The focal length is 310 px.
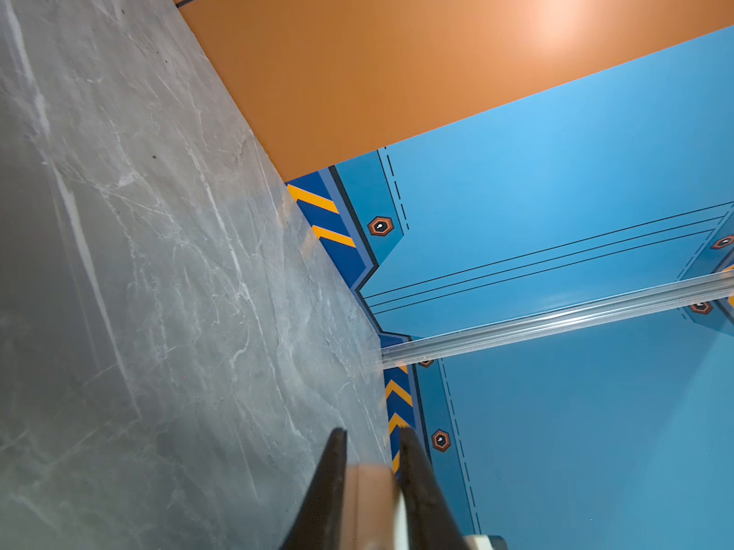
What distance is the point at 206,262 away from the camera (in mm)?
256

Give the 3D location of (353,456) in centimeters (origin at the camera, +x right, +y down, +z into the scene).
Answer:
(-2.0, 25.4, 46.7)

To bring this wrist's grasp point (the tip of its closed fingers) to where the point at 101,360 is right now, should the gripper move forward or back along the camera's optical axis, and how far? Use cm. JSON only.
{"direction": "forward", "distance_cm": 7.0}

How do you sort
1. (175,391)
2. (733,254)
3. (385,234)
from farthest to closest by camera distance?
(733,254)
(385,234)
(175,391)

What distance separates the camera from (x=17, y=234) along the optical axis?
143 mm

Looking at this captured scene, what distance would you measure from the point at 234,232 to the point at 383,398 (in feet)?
1.768

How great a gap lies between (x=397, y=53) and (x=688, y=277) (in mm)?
886

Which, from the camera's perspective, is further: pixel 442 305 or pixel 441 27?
pixel 442 305

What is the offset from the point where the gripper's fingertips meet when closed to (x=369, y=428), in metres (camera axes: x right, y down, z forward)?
(0.004, 0.214, 0.475)

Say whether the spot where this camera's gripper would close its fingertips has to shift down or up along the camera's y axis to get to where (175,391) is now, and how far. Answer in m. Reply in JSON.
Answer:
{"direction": "down", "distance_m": 0.020}

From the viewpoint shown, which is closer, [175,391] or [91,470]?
[91,470]

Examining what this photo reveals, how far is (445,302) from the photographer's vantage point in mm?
744

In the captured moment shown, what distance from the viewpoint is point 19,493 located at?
0.412ft

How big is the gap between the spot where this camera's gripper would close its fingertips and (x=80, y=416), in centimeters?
14.8

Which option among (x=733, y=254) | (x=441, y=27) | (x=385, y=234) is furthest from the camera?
(x=733, y=254)

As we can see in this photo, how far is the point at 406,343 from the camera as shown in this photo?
0.882 metres

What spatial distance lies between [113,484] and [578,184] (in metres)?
0.635

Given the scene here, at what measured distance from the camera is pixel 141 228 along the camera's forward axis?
0.669 ft

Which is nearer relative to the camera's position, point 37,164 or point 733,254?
point 37,164

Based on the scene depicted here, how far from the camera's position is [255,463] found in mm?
258

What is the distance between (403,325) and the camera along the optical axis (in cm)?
81.1

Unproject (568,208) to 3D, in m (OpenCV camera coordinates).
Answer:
(0.360, -0.112, 0.541)

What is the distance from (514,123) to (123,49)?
16.58 inches

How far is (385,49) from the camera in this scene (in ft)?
1.094

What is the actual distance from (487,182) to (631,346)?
23.58 inches

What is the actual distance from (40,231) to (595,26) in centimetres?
50.3

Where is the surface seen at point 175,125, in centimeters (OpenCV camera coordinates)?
(-15.7, -11.5, 25.6)
